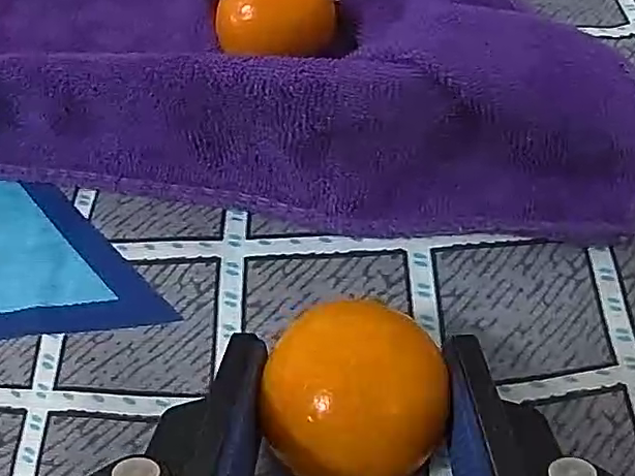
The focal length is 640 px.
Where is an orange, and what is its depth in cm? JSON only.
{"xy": [355, 385], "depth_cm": 9.8}
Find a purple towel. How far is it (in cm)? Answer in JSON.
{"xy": [73, 59], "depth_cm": 13.7}
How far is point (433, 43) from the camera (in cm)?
13.0
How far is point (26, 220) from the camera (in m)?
0.154
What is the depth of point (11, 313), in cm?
13.6
